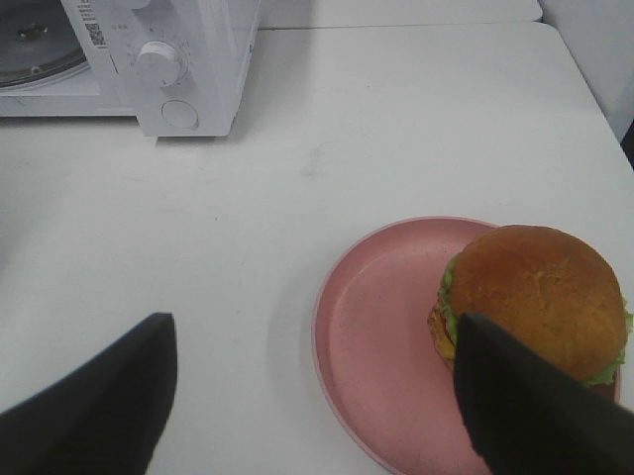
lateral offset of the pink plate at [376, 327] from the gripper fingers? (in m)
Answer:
Around 0.051 m to the right.
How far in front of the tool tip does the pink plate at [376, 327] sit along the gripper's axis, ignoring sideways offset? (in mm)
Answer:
222 mm along the approach axis.
